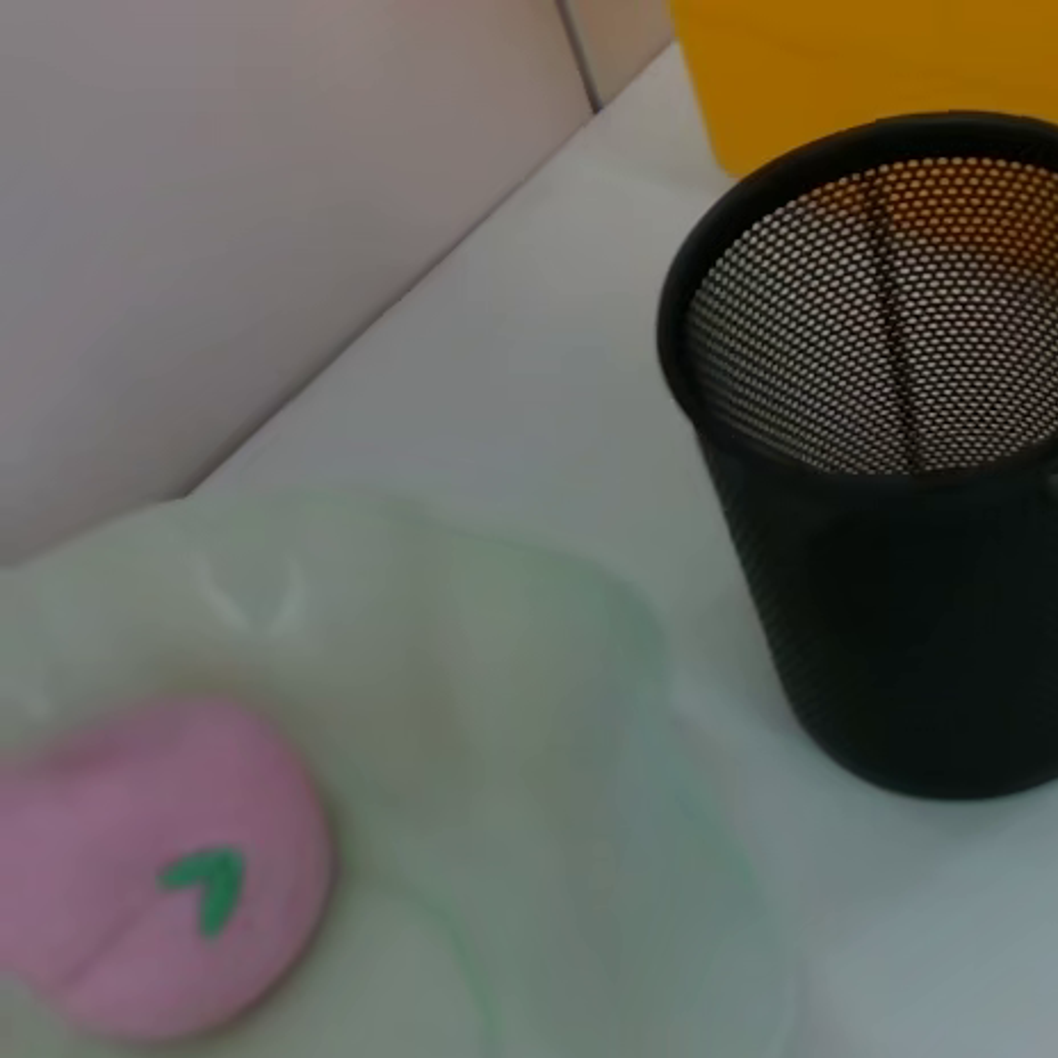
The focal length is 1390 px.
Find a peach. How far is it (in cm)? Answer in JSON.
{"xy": [149, 863], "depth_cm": 25.8}
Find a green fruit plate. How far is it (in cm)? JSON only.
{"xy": [527, 751], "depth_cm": 30.3}
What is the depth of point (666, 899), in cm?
28.1
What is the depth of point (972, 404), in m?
0.290
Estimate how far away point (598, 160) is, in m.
0.424
